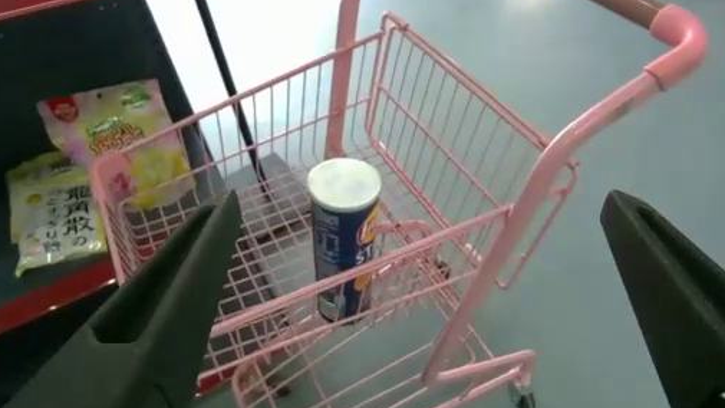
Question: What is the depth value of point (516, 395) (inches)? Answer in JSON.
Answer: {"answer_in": 42.0}

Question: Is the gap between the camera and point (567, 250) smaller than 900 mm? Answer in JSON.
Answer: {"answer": false}

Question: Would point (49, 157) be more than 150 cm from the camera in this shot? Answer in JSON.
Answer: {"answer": false}

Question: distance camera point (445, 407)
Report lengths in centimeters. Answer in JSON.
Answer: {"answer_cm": 100.2}

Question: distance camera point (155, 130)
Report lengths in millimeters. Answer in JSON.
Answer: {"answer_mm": 753}

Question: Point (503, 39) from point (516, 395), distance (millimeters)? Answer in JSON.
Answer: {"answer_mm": 1533}

